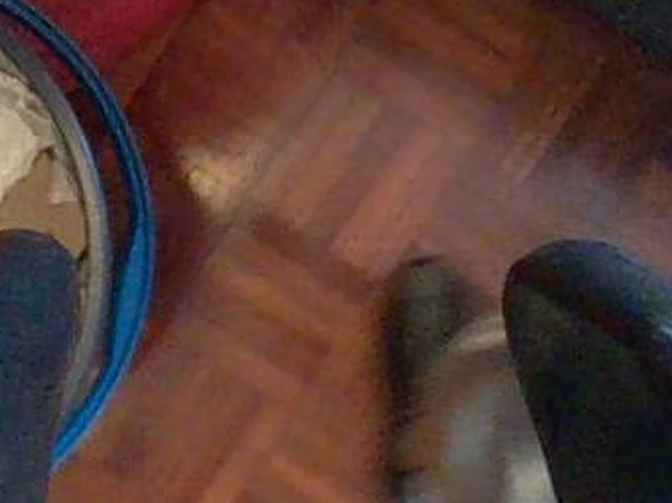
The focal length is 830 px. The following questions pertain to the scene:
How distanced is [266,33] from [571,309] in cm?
58.2

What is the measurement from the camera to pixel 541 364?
9.9cm

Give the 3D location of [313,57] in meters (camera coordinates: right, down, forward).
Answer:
(-0.019, -0.152, 0.641)

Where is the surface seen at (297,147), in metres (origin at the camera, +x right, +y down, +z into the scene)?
(-0.032, -0.082, 0.645)

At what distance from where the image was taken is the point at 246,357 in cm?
65.0

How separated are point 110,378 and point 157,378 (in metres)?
0.19

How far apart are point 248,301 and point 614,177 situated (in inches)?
11.79

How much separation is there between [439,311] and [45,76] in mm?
352

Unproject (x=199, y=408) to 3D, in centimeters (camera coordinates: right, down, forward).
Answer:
(-11.0, 12.6, 64.8)

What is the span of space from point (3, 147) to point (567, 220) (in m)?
0.42

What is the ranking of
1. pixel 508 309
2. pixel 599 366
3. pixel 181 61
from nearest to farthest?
pixel 599 366
pixel 508 309
pixel 181 61

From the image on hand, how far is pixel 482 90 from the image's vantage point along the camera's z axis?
65.2 cm

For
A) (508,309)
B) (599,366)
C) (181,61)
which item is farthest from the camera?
(181,61)

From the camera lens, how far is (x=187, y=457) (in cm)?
64.9

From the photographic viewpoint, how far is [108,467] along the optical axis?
64.4 centimetres

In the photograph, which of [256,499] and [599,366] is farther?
[256,499]

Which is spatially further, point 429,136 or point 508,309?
point 429,136

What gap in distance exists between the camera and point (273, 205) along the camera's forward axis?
0.65m

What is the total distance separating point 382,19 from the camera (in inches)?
25.35

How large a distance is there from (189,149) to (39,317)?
22.52 inches

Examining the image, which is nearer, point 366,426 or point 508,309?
point 508,309

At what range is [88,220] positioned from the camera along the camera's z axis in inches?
15.38

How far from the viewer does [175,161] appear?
63.9 centimetres
